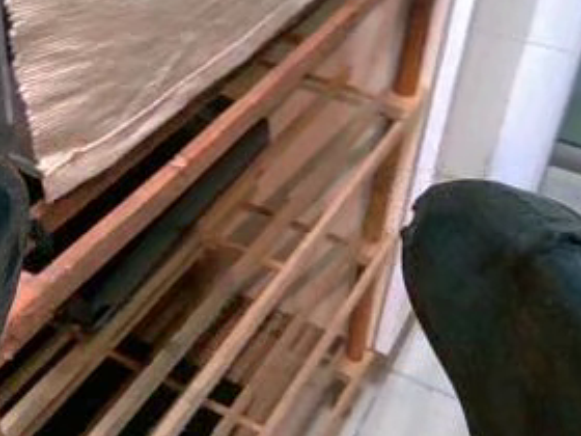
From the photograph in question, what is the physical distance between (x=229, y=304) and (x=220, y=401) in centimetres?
16.4

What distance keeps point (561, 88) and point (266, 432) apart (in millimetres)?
772

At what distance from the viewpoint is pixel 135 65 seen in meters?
0.34

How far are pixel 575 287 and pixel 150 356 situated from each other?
496mm

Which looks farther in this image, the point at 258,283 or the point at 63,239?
the point at 258,283

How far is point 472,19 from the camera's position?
79.9cm

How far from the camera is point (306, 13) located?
0.53m

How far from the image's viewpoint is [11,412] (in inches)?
18.05

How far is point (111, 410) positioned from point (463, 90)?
0.55 meters

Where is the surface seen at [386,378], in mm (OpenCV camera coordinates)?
(114, 195, 1089)

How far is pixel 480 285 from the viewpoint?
0.292ft

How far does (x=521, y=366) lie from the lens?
0.08 meters

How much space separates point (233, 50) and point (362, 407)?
2.362 feet

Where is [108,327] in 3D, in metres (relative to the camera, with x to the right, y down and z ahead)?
(-0.111, 0.067, 0.513)

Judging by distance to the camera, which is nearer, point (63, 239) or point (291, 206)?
point (63, 239)

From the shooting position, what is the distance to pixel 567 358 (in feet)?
0.24

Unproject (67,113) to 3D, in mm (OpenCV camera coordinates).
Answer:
(-85, -40, 310)

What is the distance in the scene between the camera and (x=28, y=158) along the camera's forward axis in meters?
0.31

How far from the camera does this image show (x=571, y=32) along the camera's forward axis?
1.22m

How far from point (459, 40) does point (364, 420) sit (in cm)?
47.6
